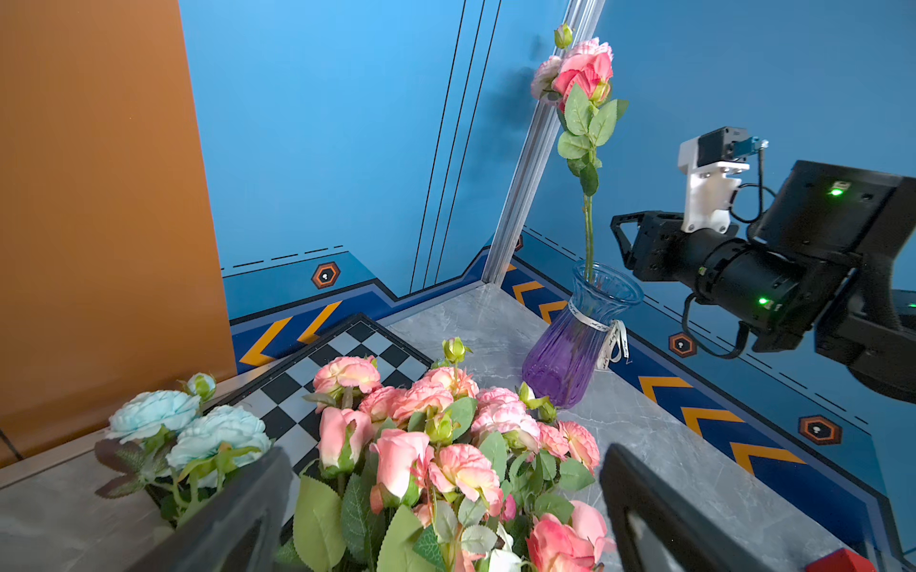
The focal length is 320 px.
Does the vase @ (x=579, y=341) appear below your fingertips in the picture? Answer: No.
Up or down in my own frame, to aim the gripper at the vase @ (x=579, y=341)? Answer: The gripper should go down.
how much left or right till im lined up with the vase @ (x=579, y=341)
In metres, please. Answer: About 0.197 meters right, I think.
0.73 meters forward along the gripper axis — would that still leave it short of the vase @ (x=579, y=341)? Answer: no
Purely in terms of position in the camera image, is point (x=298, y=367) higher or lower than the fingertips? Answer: In the camera image, point (x=298, y=367) appears higher than the fingertips.
